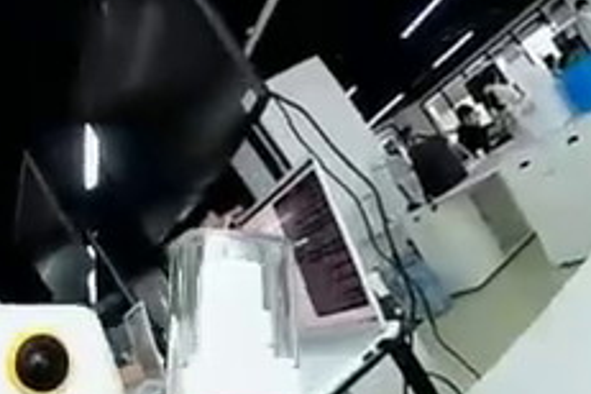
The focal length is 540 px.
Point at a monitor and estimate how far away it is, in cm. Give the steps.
Location: (333, 298)
Edges: (273, 189), (342, 326)
Size in the image = sqrt((342 - 273)^2 + (326 - 189)^2) = 153 px
Actual size ≈ 22.4 cm
Depth = focal length * actual size / size in the image = 540 * 22.4 / 153 = 79.1 cm
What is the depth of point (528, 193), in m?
2.739
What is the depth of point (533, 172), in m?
2.637
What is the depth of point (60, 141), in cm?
369.4
